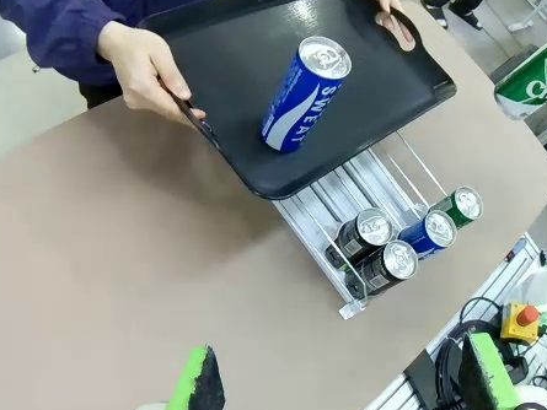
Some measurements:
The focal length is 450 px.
Could you estimate how much farther the spot at pixel (15, 100) is from the camera than the spot at pixel (259, 155) (centimeters)? Roughly is fine. Return JSON. Answer: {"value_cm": 102}
How far apart, point to point, are the spot at pixel (64, 214) and the spot at pixel (15, 100) (centimeters)? Roughly is fine. Return JSON. Answer: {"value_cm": 131}
If you stretched a string from the spot at pixel (210, 238) straight to the spot at pixel (17, 129), how long would it be (centimeters)? Roughly is fine. Return JSON. Answer: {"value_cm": 131}
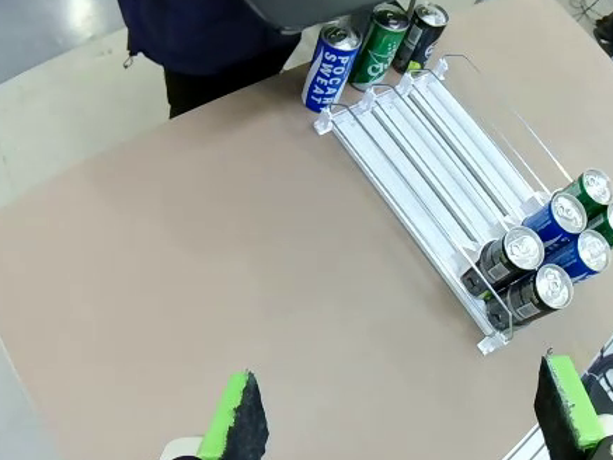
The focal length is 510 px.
Could you estimate how much farther the spot at pixel (271, 271) is from the camera than the spot at pixel (146, 414) (centimeters)? Roughly is fine. Return JSON. Answer: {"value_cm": 9}
How far apart, point to point, are the spot at pixel (146, 414) and the spot at pixel (271, 271) (centimeters)? Roughly is fine. Return JSON. Answer: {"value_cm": 22}
If you stretched a string from the spot at pixel (76, 233) straight to the spot at pixel (460, 448), how long would it be (centimeters)? Roughly is fine. Return JSON. Answer: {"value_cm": 52}
